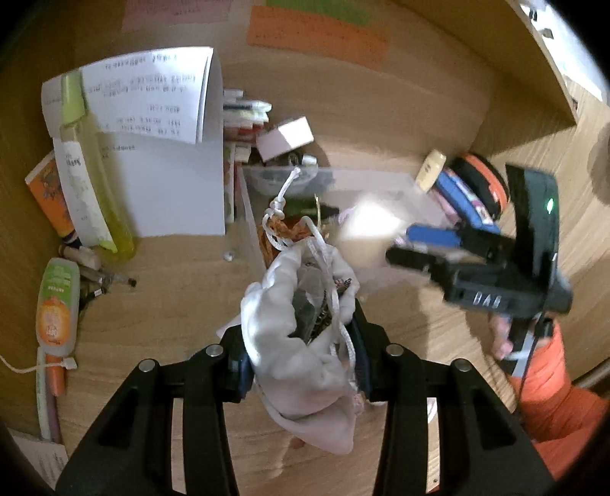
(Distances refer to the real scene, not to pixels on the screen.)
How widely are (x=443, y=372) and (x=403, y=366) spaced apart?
0.065 ft

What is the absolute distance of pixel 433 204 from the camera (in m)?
0.288

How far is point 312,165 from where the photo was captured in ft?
1.024

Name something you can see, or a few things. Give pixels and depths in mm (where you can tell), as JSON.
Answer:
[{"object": "white drawstring pouch", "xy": [300, 343]}, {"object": "yellow-green bottle", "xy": [95, 183]}, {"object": "bin", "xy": [248, 214], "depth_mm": 195}, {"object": "small white box", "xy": [286, 137], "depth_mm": 268}]

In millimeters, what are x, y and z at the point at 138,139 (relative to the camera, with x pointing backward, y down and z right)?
(-163, -102, -157)

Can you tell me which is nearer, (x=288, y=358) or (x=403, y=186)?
(x=288, y=358)

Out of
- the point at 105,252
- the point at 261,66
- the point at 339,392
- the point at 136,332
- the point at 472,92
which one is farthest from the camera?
the point at 472,92

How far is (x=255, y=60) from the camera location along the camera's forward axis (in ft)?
0.758

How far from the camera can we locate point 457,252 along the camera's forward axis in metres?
0.235

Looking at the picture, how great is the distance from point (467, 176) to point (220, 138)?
469mm

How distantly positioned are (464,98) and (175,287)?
0.596 meters

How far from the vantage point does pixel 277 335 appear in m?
0.084

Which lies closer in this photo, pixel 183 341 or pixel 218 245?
pixel 183 341

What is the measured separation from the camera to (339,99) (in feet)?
1.008

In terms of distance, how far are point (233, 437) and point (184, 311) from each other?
126mm

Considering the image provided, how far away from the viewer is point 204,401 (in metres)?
0.052

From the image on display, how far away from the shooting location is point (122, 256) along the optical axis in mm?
210

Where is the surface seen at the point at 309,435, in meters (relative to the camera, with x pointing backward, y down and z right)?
(-0.078, 0.081, 0.002)
